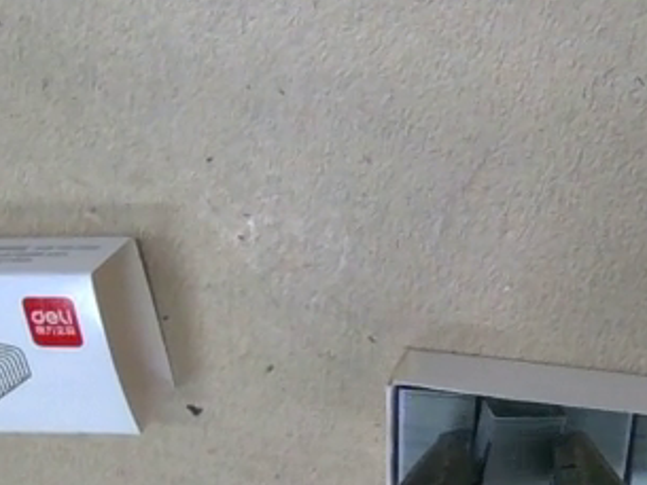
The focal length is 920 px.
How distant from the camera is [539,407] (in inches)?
5.64

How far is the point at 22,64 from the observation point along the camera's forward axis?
0.524 feet

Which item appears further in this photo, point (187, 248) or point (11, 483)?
point (11, 483)

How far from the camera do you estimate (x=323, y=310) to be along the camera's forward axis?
160mm

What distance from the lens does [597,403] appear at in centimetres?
14.1

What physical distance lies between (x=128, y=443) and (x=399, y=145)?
80 millimetres

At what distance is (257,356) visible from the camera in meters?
0.167

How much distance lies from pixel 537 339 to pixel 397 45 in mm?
52

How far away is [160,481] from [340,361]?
0.047 meters

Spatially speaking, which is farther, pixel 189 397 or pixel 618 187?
pixel 189 397

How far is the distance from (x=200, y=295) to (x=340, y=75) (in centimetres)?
4.6

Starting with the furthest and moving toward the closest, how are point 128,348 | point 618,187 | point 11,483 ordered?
point 11,483
point 128,348
point 618,187

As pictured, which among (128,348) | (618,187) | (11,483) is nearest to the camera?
(618,187)

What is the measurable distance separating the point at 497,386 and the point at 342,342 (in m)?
0.029

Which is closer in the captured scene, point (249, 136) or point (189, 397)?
point (249, 136)

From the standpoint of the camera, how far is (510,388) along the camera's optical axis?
146mm

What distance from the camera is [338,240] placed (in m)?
0.155

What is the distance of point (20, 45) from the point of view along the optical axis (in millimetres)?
159

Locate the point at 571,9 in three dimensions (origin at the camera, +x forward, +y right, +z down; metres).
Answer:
(0.132, 0.035, -0.033)

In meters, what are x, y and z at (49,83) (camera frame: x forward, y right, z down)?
(0.160, -0.041, -0.024)

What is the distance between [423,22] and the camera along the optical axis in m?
0.139

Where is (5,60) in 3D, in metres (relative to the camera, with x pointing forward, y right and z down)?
(0.160, -0.048, -0.028)

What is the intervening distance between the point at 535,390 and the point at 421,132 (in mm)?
45
